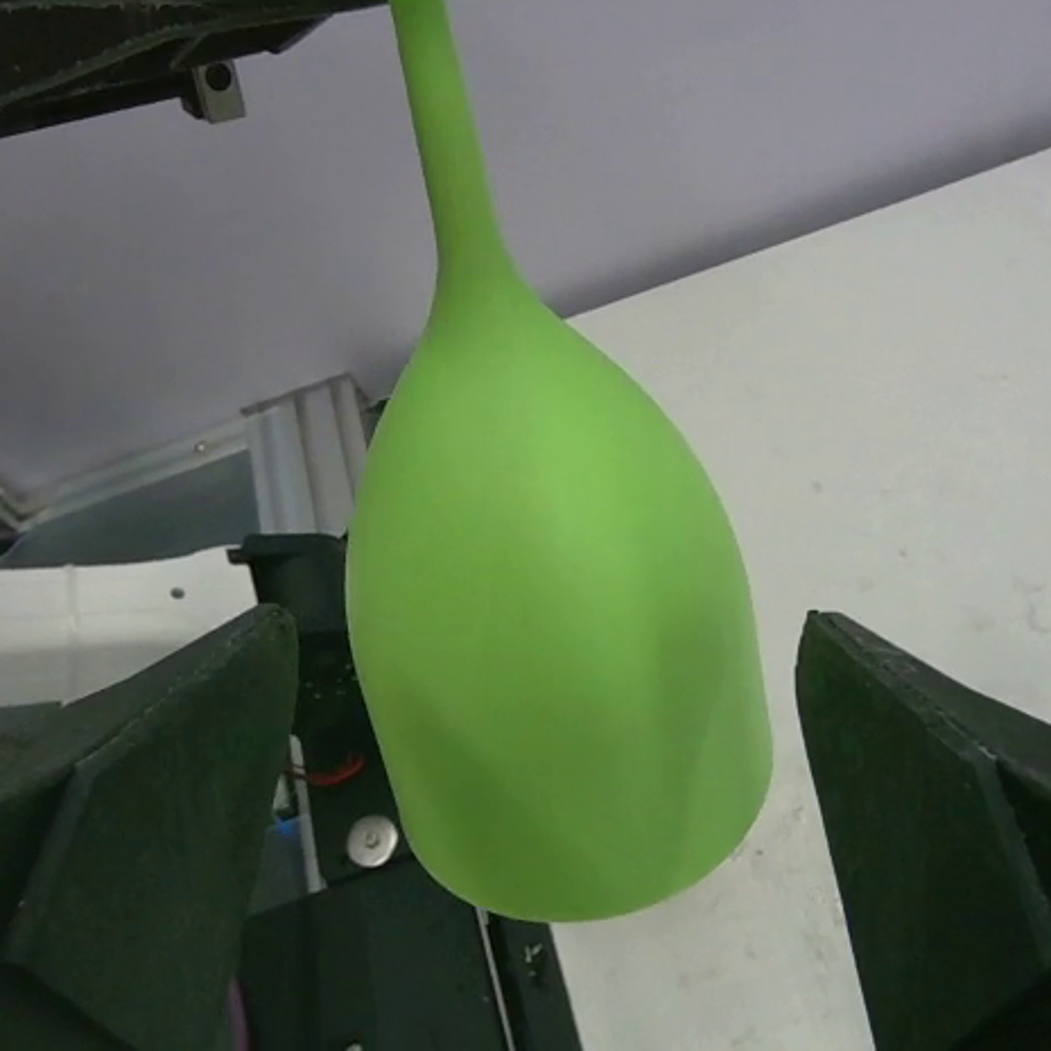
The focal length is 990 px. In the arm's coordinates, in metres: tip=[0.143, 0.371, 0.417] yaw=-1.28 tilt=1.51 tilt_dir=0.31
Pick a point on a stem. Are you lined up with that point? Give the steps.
Stem: pixel (475, 258)
Spot straight below the gripper: (557, 656)
Offset right in the image ≈ -0.005 m
Offset up in the image ≈ 0.049 m
Image right, in the arm's axes = (cos(yaw), sin(yaw)) = (cos(-1.28), sin(-1.28)) = (0.287, -0.958)
Image up, in the arm's axes = (-sin(yaw), cos(yaw)) = (0.958, 0.287)
Move = offset right * image right + offset up * image up = -0.005 * (0.287, -0.958) + 0.049 * (0.958, 0.287) = (0.046, 0.019) m
New position = tip + move = (0.143, 0.371) + (0.046, 0.019) = (0.189, 0.390) m
Length of the move = sqrt(0.046^2 + 0.019^2) = 0.050 m
Lined up (within 0.02 m)? 0.050 >= 0.02, so no
